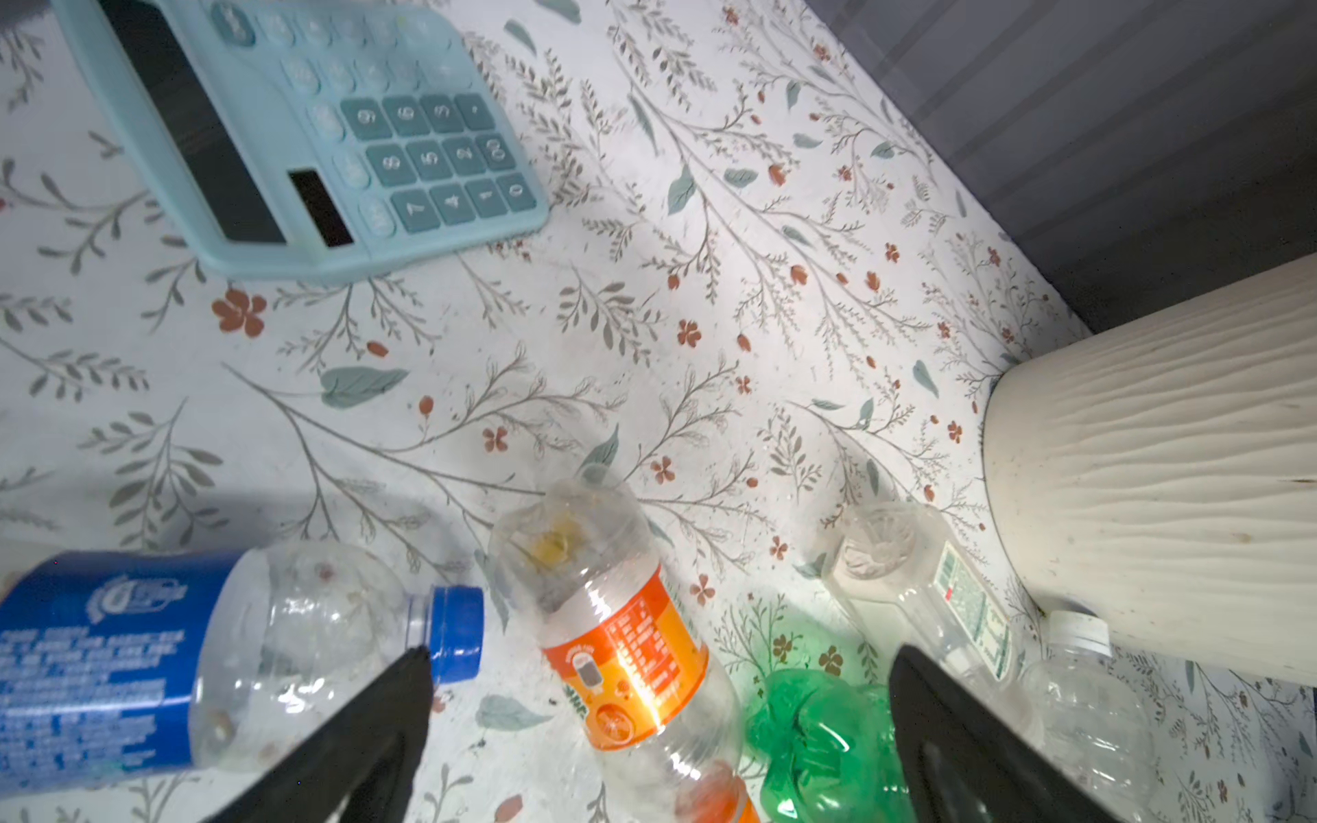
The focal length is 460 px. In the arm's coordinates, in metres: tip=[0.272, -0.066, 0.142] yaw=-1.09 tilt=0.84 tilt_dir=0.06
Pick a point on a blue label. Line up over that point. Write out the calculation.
Blue label: pixel (125, 715)
Where the gripper would land: (559, 627)
Offset right in the image ≈ -0.108 m
Offset up in the image ≈ -0.012 m
Image right, in the arm's axes = (cos(yaw), sin(yaw)) = (cos(-1.09), sin(-1.09)) = (0.462, -0.887)
Image up, in the arm's axes = (-sin(yaw), cos(yaw)) = (0.887, 0.462)
Move = offset right * image right + offset up * image up = -0.108 * (0.462, -0.887) + (-0.012) * (0.887, 0.462) = (-0.061, 0.090) m
Target = tip + move = (0.272, -0.066) + (-0.061, 0.090) = (0.211, 0.024) m
Distance to move = sqrt((-0.061)^2 + 0.090^2) = 0.109 m
Lined up already (within 0.02 m)? 0.109 >= 0.02, so no
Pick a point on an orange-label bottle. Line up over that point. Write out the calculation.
Orange-label bottle: pixel (633, 666)
Where the gripper would land: (559, 627)
Offset right in the image ≈ 0.025 m
Offset up in the image ≈ -0.013 m
Image right, in the arm's axes = (cos(yaw), sin(yaw)) = (cos(-1.09), sin(-1.09)) = (0.462, -0.887)
Image up, in the arm's axes = (-sin(yaw), cos(yaw)) = (0.887, 0.462)
Move = offset right * image right + offset up * image up = 0.025 * (0.462, -0.887) + (-0.013) * (0.887, 0.462) = (0.000, -0.028) m
Target = tip + move = (0.272, -0.066) + (0.000, -0.028) = (0.272, -0.094) m
Distance to move = sqrt(0.000^2 + (-0.028)^2) = 0.028 m
Lined up already (within 0.02 m)? 0.028 >= 0.02, so no
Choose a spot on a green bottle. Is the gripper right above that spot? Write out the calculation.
Green bottle: pixel (820, 730)
Where the gripper would land: (559, 627)
Offset right in the image ≈ 0.115 m
Offset up in the image ≈ -0.045 m
Image right, in the arm's axes = (cos(yaw), sin(yaw)) = (cos(-1.09), sin(-1.09)) = (0.462, -0.887)
Image up, in the arm's axes = (-sin(yaw), cos(yaw)) = (0.887, 0.462)
Move = offset right * image right + offset up * image up = 0.115 * (0.462, -0.887) + (-0.045) * (0.887, 0.462) = (0.013, -0.123) m
Target = tip + move = (0.272, -0.066) + (0.013, -0.123) = (0.285, -0.189) m
Distance to move = sqrt(0.013^2 + (-0.123)^2) = 0.124 m
Lined up (within 0.02 m)? 0.124 >= 0.02, so no
